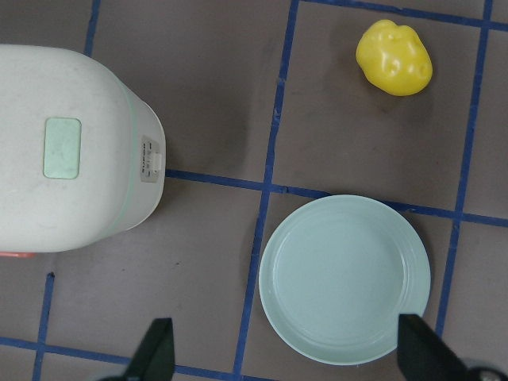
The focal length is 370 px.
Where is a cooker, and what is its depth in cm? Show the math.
Location: (71, 152)
Edges: (82, 55), (82, 245)
Size in the image = 245 - 55 = 190 px
Physical size: about 14.9 cm
Depth = focal length * physical size / size in the image = 370 * 14.9 / 190 = 29.0 cm
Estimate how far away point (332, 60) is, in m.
0.456
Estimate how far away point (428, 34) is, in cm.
45.5
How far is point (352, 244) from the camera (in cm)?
45.0
